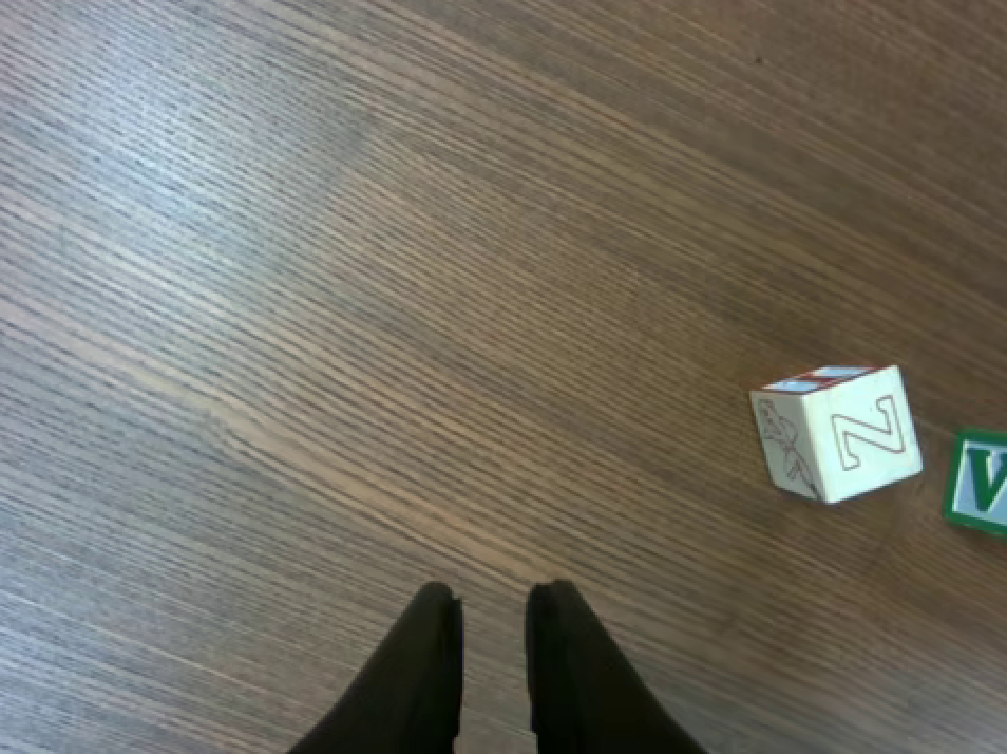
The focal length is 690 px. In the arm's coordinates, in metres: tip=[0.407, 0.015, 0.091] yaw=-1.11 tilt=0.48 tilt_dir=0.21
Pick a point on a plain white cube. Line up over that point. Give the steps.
Plain white cube: at (832, 415)
Where the gripper would land: (455, 495)
Error right in the picture ≈ 0.097 m
Error up in the picture ≈ 0.025 m
Picture right, in the arm's axes = (cos(yaw), sin(yaw)) = (cos(-1.11), sin(-1.11)) = (0.445, -0.896)
Picture up, in the arm's axes = (-sin(yaw), cos(yaw)) = (0.896, 0.445)
Move = error right × picture right + error up × picture up = 0.097 × (0.445, -0.896) + 0.025 × (0.896, 0.445) = (0.066, -0.076) m
Goal = tip + move = (0.407, 0.015) + (0.066, -0.076) = (0.473, -0.061) m
Distance to move = √(0.066² + (-0.076)²) = 0.101 m
Lined up to begin with (within 0.02 m)? 0.101 ≥ 0.02, so no
